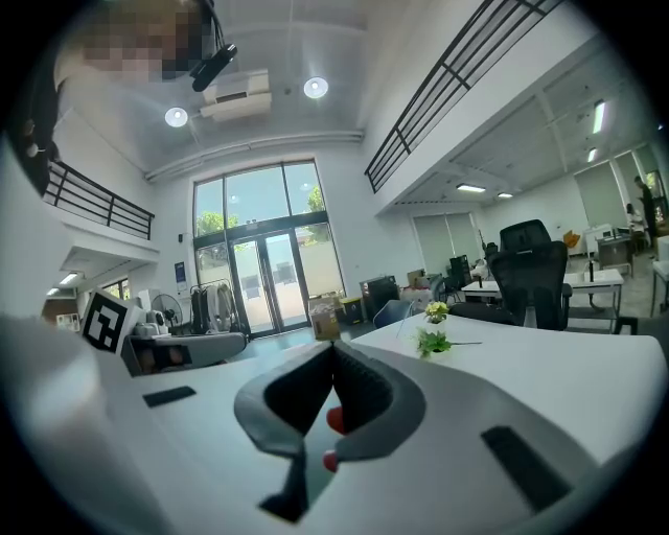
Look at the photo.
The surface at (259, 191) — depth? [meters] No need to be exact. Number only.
3.6
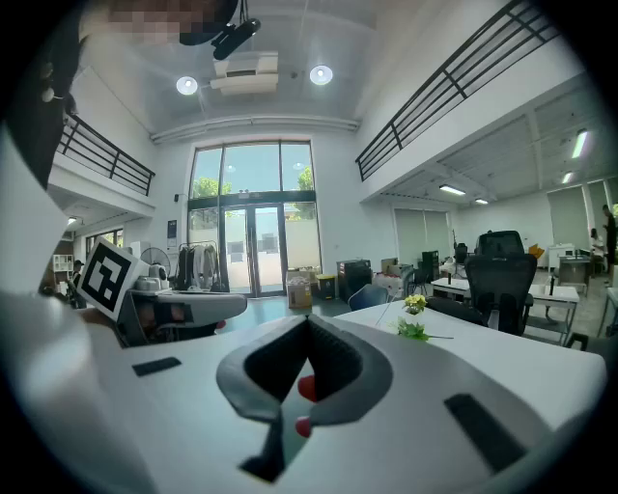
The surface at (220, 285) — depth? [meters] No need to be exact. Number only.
2.9
